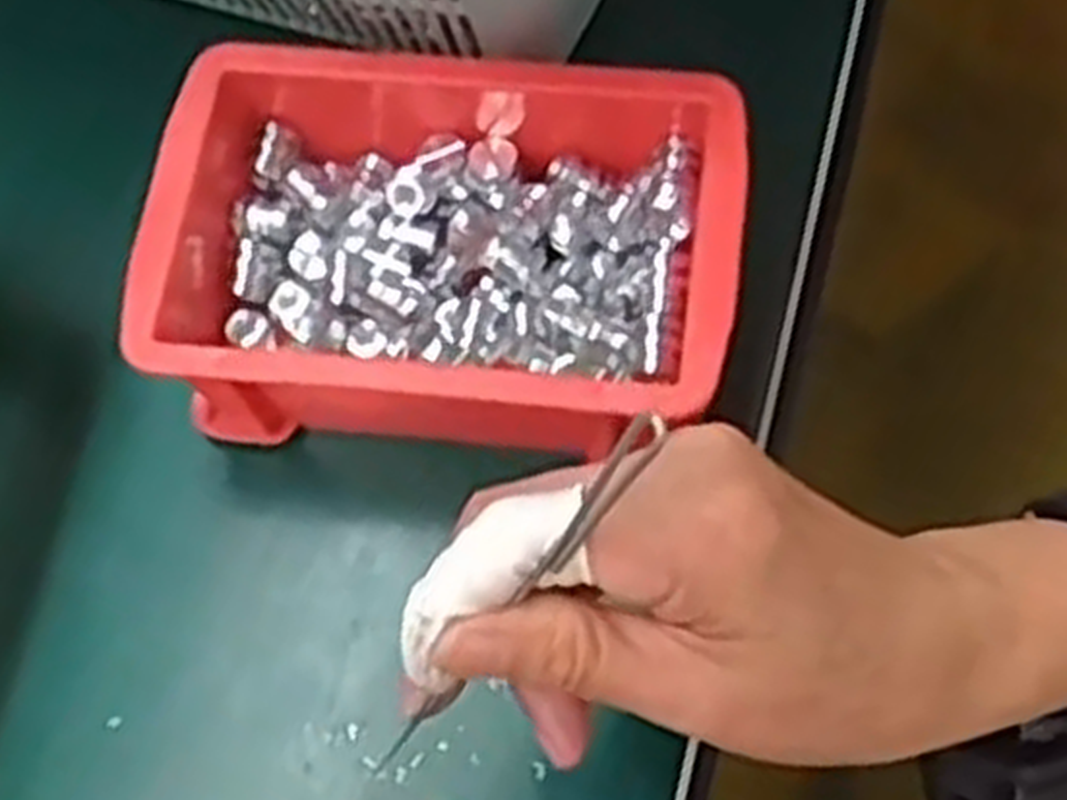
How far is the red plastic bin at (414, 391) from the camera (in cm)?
39.8
